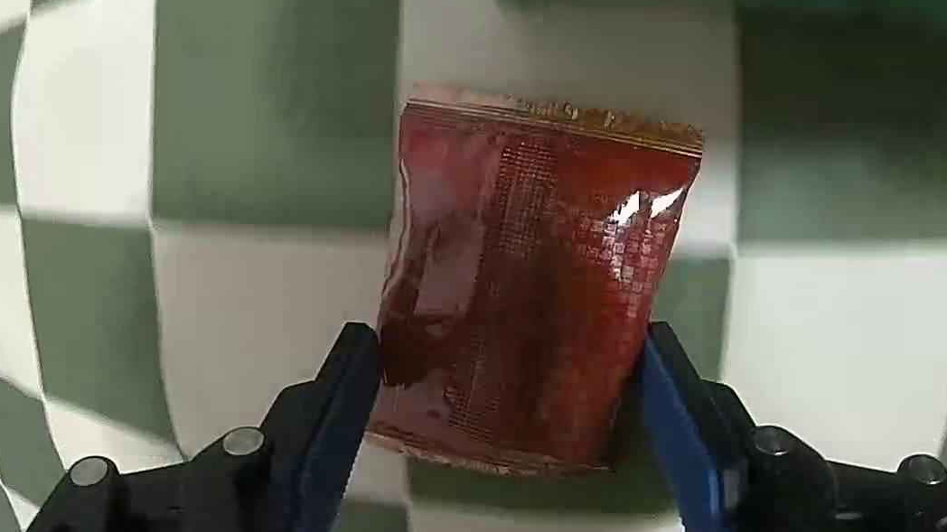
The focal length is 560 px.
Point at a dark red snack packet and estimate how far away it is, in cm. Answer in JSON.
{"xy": [536, 287], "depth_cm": 10.2}
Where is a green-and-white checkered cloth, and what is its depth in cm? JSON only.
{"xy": [75, 79], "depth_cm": 14.4}
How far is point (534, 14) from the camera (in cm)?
12.6
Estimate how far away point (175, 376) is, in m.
0.141
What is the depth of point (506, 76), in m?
0.127
